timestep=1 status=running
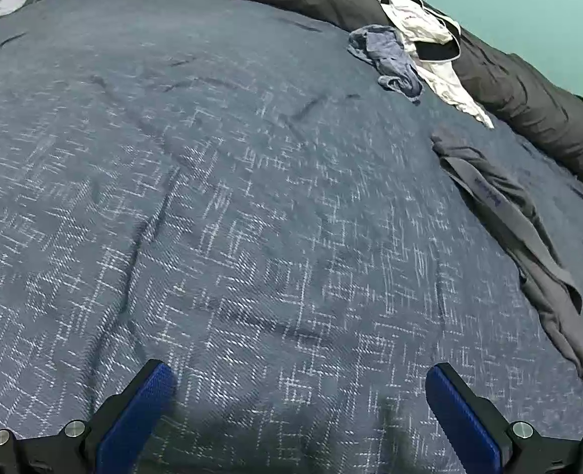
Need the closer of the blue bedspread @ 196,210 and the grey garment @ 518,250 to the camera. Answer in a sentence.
In the comparison between the blue bedspread @ 196,210 and the grey garment @ 518,250, the closer to the camera is the blue bedspread.
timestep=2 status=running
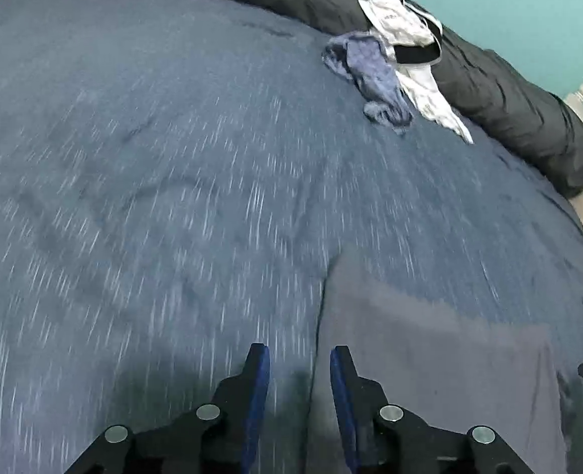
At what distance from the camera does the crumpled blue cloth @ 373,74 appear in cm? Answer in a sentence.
The estimated depth of the crumpled blue cloth @ 373,74 from the camera is 42.8 centimetres.
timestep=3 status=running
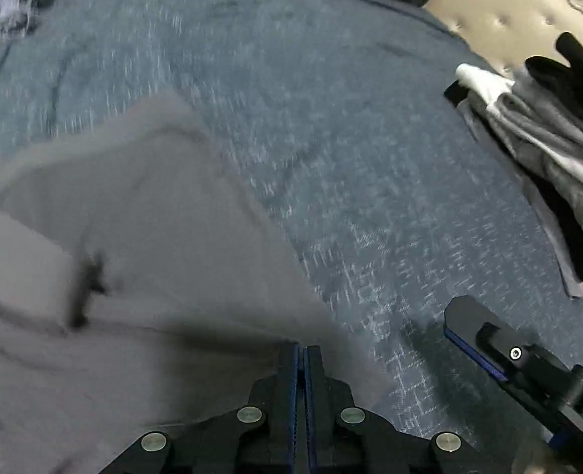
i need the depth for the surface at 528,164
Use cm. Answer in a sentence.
As far as I can tell, the surface at 528,164 is 30.3 centimetres from the camera.
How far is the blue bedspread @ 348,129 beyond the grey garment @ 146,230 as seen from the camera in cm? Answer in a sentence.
The blue bedspread @ 348,129 is more remote from the camera than the grey garment @ 146,230 by 10.8 centimetres.
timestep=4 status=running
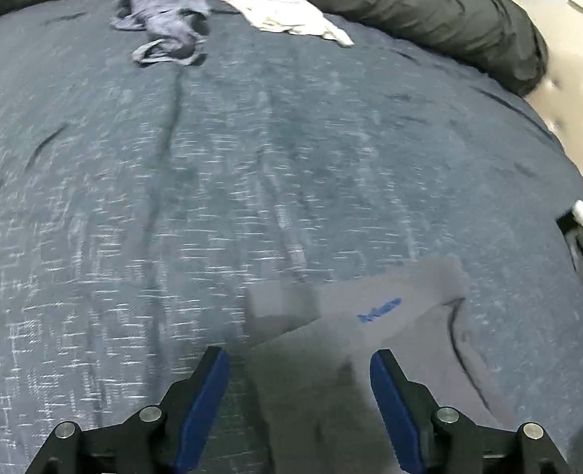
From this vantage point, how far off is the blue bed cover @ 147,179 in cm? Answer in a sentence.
The distance between the lens and the blue bed cover @ 147,179 is 19.6 centimetres.
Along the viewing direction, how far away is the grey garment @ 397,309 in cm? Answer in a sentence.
Along the camera's viewing axis, the grey garment @ 397,309 is 20.4 centimetres out.
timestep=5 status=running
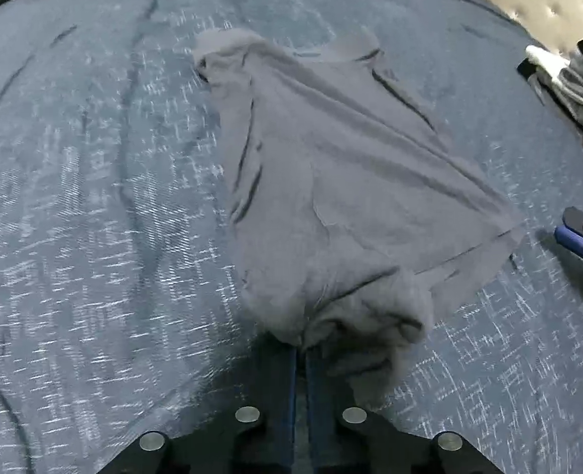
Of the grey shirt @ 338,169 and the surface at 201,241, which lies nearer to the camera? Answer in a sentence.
Between the grey shirt @ 338,169 and the surface at 201,241, the one more in the foreground is the surface at 201,241.
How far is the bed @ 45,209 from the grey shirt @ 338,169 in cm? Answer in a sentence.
The Euclidean distance from the bed @ 45,209 to the grey shirt @ 338,169 measures 17.7 centimetres.
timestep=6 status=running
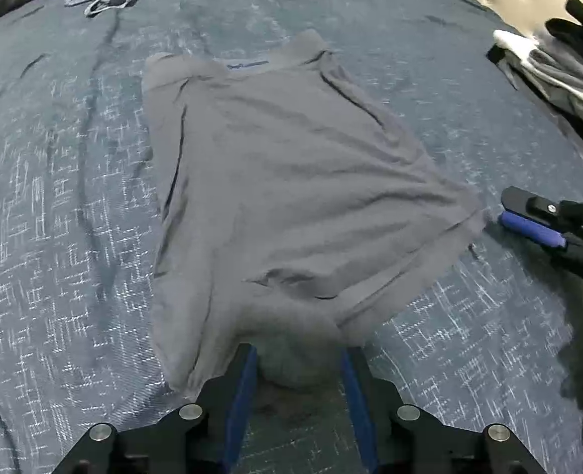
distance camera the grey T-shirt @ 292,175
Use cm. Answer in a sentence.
The grey T-shirt @ 292,175 appears at a camera distance of 19.7 centimetres.
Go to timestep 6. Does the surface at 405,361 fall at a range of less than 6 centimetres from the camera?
No.
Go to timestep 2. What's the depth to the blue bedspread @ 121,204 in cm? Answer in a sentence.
The camera sees the blue bedspread @ 121,204 at a depth of 17.1 centimetres.
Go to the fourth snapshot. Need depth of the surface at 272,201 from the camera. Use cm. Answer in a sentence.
Relative to the camera, the surface at 272,201 sits at a depth of 21.9 centimetres.
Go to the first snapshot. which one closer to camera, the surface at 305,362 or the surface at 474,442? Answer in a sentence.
Measured from the camera, the closer of the surface at 305,362 and the surface at 474,442 is the surface at 474,442.
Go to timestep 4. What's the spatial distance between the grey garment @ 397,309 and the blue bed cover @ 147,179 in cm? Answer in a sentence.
The vector from the grey garment @ 397,309 to the blue bed cover @ 147,179 has a length of 19.5 centimetres.
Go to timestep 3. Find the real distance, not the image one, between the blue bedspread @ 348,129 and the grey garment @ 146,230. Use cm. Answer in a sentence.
distance from the blue bedspread @ 348,129 to the grey garment @ 146,230 is roughly 19.1 centimetres
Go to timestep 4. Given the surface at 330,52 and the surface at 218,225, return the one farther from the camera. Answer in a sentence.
Between the surface at 218,225 and the surface at 330,52, the one that lies farther from the camera is the surface at 330,52.
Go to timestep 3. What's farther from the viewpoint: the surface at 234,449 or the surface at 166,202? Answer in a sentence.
Of the surface at 234,449 and the surface at 166,202, the one with the larger depth is the surface at 166,202.
